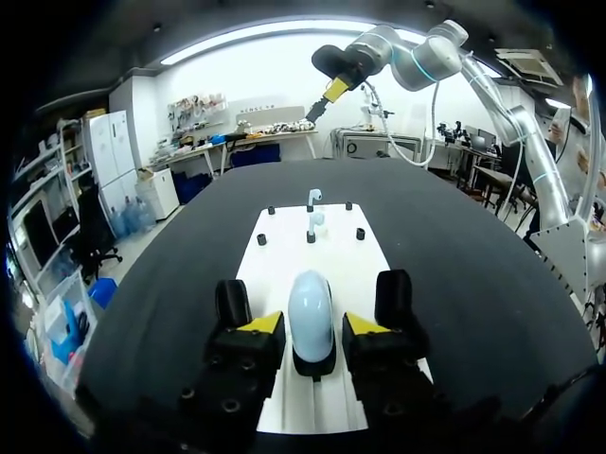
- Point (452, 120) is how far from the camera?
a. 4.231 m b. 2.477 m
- b.
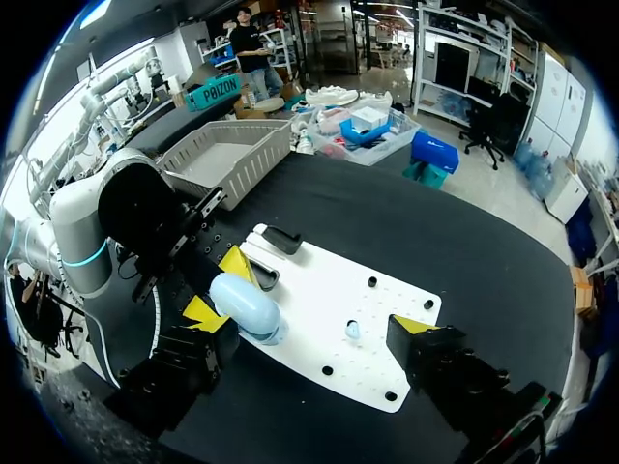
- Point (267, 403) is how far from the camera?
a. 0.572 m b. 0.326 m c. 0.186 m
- c.
